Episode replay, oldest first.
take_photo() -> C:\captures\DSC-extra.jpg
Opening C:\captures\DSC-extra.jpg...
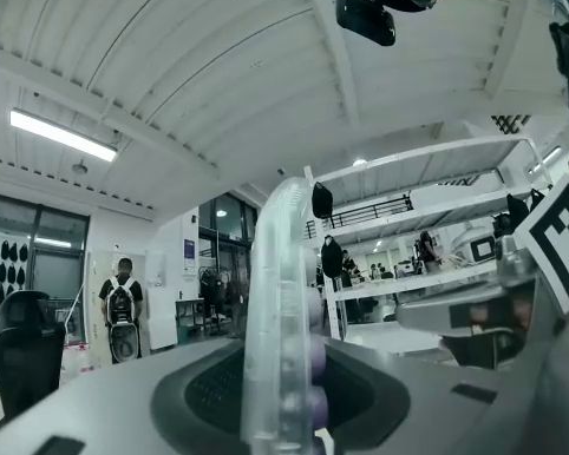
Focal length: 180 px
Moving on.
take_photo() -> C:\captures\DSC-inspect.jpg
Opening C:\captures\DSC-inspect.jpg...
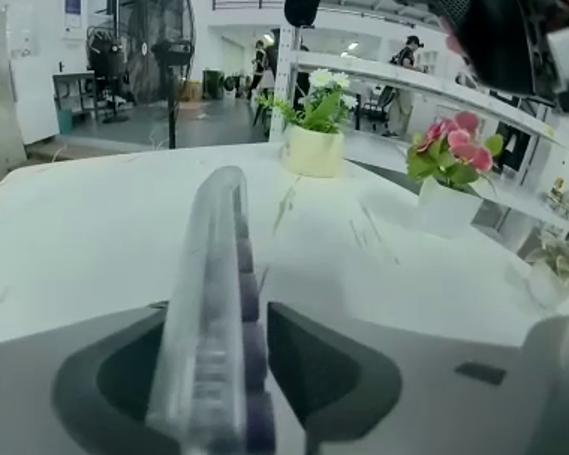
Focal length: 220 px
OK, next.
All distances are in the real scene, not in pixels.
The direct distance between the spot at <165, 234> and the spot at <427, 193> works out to 0.36m.
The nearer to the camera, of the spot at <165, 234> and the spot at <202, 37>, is the spot at <165, 234>.
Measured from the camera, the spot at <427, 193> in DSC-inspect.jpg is 0.32m away.
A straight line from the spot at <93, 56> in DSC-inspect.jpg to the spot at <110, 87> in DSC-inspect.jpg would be 0.60m long.
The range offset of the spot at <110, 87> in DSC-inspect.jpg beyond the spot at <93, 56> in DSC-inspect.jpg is 0.53m.
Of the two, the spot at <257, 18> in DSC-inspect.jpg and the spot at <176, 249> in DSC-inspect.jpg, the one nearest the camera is the spot at <176, 249> in DSC-inspect.jpg.
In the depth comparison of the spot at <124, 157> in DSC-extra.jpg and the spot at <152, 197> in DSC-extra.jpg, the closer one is the spot at <124, 157> in DSC-extra.jpg.
